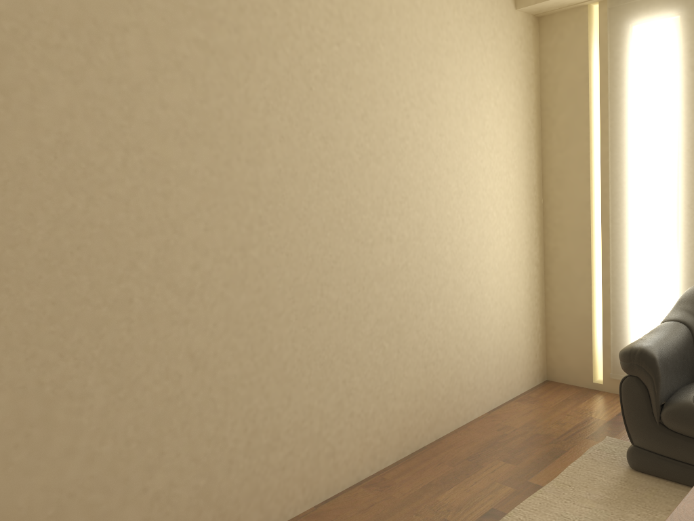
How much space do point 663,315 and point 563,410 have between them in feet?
2.86

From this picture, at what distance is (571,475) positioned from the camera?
303cm

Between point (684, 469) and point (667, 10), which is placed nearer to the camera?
point (684, 469)

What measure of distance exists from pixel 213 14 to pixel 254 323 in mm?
1283

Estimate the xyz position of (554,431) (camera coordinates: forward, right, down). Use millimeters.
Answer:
(3580, 1233, 1015)

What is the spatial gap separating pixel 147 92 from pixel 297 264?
0.98m

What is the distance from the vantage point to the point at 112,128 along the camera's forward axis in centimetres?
214

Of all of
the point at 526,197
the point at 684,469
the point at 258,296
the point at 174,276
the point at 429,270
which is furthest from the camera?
the point at 526,197

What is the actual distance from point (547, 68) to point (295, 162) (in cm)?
234

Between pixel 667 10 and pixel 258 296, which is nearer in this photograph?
pixel 258 296

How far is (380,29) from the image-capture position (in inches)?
121

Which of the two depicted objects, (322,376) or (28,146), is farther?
(322,376)

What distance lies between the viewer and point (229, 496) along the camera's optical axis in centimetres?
256

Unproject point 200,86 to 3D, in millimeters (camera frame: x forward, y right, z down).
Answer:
(2380, -581, -688)

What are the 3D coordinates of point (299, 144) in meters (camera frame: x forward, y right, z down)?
(2.74, -0.22, -0.53)

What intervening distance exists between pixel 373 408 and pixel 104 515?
4.66ft

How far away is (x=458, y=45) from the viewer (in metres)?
3.54

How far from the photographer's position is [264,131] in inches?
103

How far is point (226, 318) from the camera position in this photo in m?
2.51

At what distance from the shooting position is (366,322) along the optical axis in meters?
3.10

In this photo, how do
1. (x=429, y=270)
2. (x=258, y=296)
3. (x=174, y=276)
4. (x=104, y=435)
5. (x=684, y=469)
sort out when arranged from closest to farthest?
1. (x=104, y=435)
2. (x=174, y=276)
3. (x=258, y=296)
4. (x=684, y=469)
5. (x=429, y=270)

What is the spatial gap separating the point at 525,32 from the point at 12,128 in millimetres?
3311

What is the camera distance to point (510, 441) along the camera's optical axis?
348 cm
